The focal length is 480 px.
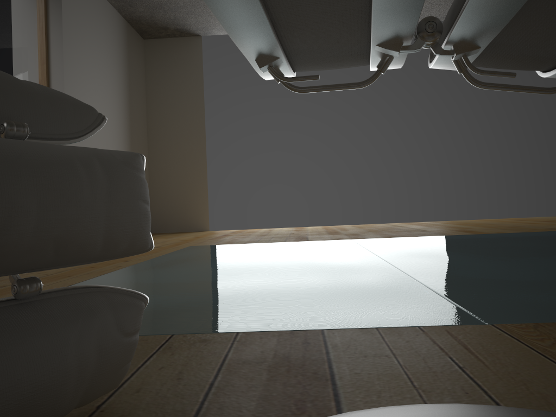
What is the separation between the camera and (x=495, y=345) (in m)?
0.74

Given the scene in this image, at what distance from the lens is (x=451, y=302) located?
42.0 inches

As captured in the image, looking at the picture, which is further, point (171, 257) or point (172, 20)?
point (172, 20)

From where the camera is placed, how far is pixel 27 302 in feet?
1.59

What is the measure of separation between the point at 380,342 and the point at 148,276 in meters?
1.17

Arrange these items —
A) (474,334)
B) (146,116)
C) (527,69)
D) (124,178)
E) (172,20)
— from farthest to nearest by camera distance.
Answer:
1. (146,116)
2. (172,20)
3. (474,334)
4. (124,178)
5. (527,69)

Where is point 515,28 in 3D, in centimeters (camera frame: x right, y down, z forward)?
(17, -12, 34)

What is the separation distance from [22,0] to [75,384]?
157 inches

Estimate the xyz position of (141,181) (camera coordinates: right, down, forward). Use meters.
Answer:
(-0.15, -0.01, 0.54)

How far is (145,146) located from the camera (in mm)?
5966

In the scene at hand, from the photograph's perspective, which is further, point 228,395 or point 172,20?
point 172,20

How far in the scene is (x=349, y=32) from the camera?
36cm

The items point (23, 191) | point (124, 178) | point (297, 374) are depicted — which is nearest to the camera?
point (23, 191)

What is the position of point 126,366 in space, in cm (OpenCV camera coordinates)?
(-18, 20, 56)

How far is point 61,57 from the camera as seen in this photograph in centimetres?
395

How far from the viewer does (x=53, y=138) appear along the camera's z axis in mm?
549

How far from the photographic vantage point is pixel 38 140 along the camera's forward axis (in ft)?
1.74

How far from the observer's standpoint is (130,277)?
1763mm

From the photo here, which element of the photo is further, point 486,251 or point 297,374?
point 486,251

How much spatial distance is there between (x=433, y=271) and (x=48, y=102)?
4.35 feet

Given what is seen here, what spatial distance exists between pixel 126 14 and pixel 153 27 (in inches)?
17.6

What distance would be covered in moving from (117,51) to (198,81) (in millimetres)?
1141

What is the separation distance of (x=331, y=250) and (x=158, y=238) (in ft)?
8.65
